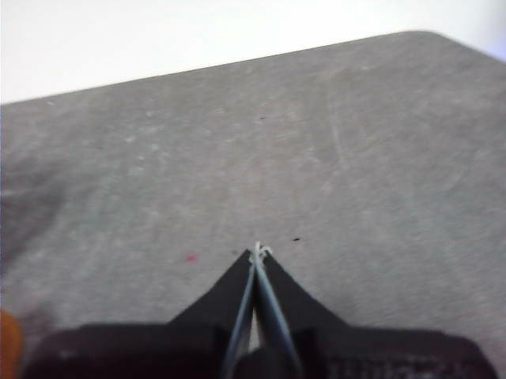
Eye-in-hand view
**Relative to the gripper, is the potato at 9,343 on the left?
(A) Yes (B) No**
(A)

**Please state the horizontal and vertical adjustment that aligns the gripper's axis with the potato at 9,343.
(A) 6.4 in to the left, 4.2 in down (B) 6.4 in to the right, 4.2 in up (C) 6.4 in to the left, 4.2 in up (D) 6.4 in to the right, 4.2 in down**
(A)

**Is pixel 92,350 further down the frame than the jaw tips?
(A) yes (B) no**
(A)

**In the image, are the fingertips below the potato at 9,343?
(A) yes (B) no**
(B)

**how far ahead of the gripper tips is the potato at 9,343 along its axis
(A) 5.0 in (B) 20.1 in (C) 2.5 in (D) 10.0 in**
(C)

